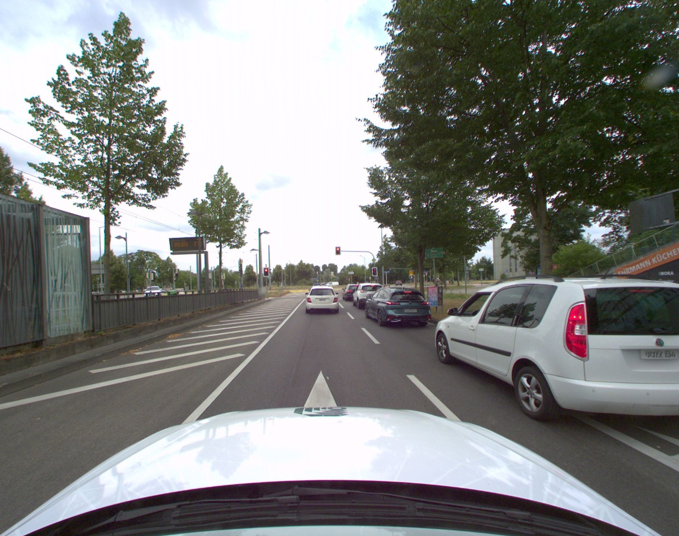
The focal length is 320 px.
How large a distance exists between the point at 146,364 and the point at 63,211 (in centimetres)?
361

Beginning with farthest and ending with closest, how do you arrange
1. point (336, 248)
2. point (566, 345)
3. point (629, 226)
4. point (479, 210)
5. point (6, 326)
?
1. point (336, 248)
2. point (479, 210)
3. point (629, 226)
4. point (6, 326)
5. point (566, 345)

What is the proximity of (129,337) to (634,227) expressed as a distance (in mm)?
11440

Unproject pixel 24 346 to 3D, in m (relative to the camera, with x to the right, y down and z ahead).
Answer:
(-5.72, 1.40, 5.34)

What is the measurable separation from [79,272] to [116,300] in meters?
1.39

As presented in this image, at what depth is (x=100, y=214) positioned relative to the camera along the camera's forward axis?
8189 millimetres

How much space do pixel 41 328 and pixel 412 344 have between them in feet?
26.2

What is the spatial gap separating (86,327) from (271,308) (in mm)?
13666

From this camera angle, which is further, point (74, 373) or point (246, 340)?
point (246, 340)

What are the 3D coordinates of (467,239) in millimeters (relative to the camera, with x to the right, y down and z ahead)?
(6284, -1359, 16644)

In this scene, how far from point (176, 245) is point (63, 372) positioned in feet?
35.0

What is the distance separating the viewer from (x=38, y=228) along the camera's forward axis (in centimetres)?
573

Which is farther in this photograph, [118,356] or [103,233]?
[103,233]

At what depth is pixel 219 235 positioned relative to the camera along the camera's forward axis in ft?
58.3

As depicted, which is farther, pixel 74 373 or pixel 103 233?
pixel 103 233

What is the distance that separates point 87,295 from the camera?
6805 mm

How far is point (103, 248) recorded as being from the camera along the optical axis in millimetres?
8142

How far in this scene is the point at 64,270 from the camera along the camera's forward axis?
20.6 ft

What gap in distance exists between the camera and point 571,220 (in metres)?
59.3

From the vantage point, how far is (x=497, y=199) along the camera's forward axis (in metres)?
9.98

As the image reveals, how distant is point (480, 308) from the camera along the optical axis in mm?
5118

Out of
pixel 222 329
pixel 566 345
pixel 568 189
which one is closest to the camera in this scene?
pixel 566 345

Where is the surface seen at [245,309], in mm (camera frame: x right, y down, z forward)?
(-5723, 2488, 18886)
